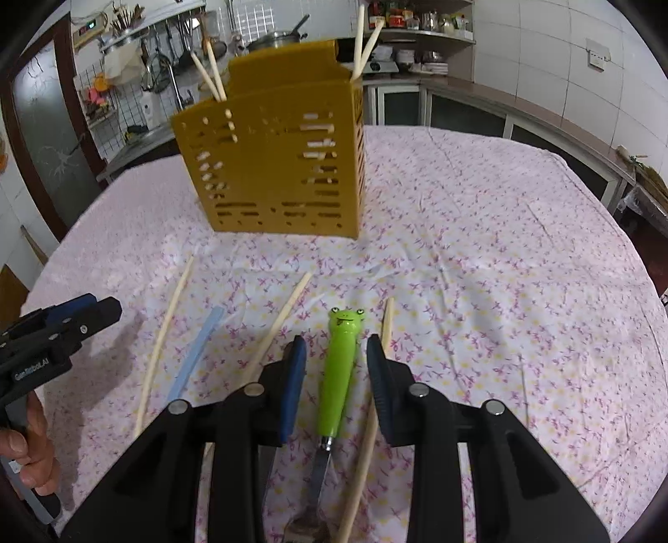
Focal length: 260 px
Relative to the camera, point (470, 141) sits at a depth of 14.2 inches.
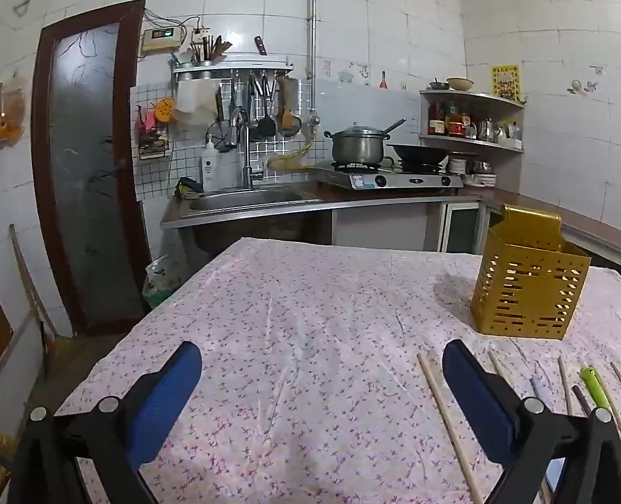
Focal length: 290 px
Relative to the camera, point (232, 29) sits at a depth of 46.0 inches.
